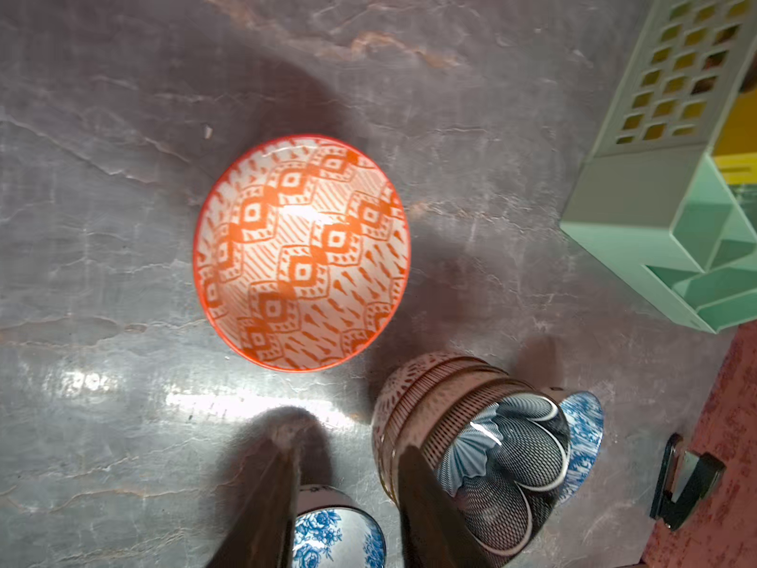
Does the orange geometric bowl located at column 302, row 241 measure less than 10 inches from side to side? (yes/no) Answer: yes
